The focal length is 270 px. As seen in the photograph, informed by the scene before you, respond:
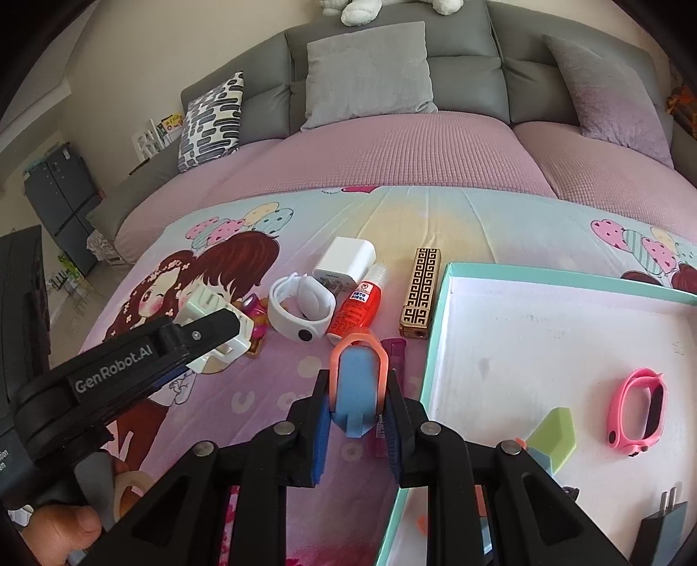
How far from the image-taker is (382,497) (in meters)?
0.126

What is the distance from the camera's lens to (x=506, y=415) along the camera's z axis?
133mm

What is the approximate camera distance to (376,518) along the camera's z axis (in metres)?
0.118

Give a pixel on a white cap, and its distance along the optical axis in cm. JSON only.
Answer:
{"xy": [360, 304], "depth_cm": 19.7}

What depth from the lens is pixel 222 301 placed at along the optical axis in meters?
0.159

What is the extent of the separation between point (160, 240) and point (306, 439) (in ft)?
1.805

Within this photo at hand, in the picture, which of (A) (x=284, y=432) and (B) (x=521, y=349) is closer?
(A) (x=284, y=432)

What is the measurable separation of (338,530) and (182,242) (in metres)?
0.451

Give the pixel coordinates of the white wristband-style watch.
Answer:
[301,311]

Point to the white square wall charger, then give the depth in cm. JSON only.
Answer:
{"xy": [346, 261], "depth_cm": 21.9}

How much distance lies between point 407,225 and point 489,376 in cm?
17.3

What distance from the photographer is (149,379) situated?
0.072m

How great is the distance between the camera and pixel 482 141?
0.407m

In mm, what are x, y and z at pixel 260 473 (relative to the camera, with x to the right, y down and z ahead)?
(-24, 43, 56)

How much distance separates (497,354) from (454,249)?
10.9 centimetres

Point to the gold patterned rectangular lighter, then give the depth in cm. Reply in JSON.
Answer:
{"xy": [420, 292], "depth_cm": 19.4}

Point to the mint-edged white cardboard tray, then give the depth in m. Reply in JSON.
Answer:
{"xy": [440, 331], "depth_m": 0.158}

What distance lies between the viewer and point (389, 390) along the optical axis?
97 millimetres

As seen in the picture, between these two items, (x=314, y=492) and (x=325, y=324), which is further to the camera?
(x=325, y=324)

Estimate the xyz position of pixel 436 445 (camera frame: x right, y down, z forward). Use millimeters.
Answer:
(25, 41, 69)

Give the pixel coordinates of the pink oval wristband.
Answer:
(639, 411)

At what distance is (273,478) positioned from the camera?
55 millimetres

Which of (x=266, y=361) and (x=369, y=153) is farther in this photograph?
(x=369, y=153)
